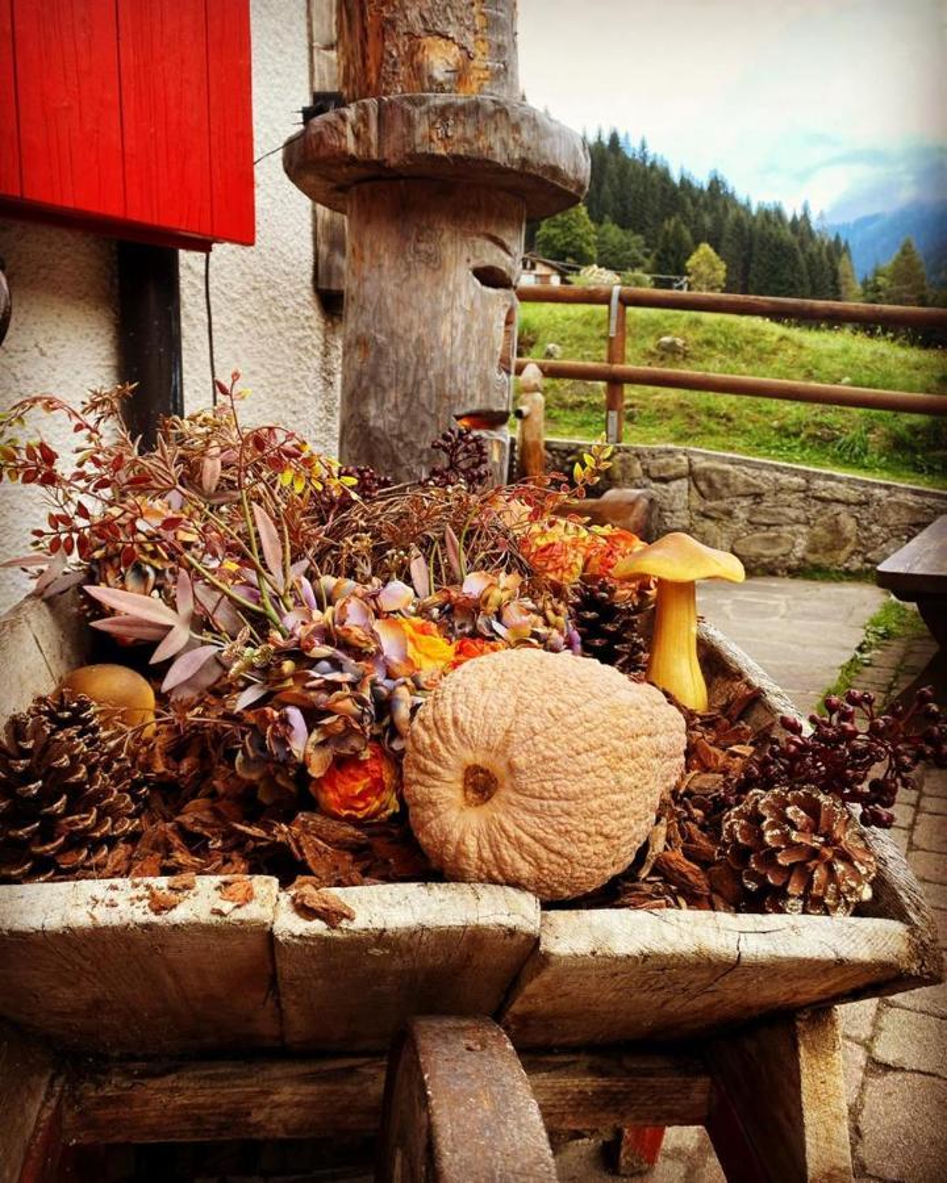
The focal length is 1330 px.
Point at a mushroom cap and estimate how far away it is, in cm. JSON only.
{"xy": [680, 561], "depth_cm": 119.1}
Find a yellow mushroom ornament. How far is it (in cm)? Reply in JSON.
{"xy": [679, 609], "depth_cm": 124.7}
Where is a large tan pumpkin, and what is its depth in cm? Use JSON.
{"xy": [538, 770], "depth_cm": 90.0}
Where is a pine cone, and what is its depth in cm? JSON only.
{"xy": [797, 852], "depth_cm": 93.2}
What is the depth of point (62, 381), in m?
1.776
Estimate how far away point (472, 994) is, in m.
0.908
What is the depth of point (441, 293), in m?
1.592
